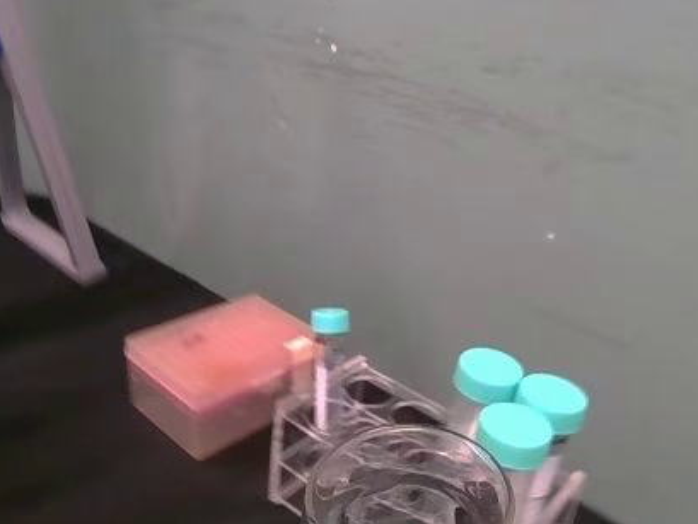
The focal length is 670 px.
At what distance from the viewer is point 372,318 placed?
676 millimetres

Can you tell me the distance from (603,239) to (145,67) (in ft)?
1.781

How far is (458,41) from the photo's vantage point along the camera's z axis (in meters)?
0.556

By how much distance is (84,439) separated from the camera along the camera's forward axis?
422 millimetres

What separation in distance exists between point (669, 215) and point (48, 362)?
1.527 ft

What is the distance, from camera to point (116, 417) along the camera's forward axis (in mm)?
443

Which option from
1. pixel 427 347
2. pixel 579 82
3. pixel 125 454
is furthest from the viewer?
pixel 427 347

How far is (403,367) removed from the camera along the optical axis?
0.672 m

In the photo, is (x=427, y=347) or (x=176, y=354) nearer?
(x=176, y=354)

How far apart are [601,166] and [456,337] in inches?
8.13

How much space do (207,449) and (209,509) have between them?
4.4 cm

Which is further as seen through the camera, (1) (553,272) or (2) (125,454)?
(1) (553,272)

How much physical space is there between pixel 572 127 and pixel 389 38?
0.179 metres

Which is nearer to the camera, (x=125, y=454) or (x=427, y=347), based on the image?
(x=125, y=454)

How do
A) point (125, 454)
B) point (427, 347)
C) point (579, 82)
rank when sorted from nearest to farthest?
point (125, 454) → point (579, 82) → point (427, 347)

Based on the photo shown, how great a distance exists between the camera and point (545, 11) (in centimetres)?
51.1

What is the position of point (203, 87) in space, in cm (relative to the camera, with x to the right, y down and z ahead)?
(-15.7, -18.9, 73.1)

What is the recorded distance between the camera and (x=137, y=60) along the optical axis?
788mm

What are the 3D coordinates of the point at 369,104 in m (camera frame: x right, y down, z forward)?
(0.019, -0.144, 0.621)

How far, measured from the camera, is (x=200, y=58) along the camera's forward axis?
0.721 meters

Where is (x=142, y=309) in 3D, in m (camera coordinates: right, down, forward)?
(-0.174, 0.040, 0.565)

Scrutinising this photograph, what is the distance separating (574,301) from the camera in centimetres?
55.8

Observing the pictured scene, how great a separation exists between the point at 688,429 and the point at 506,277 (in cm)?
19.0
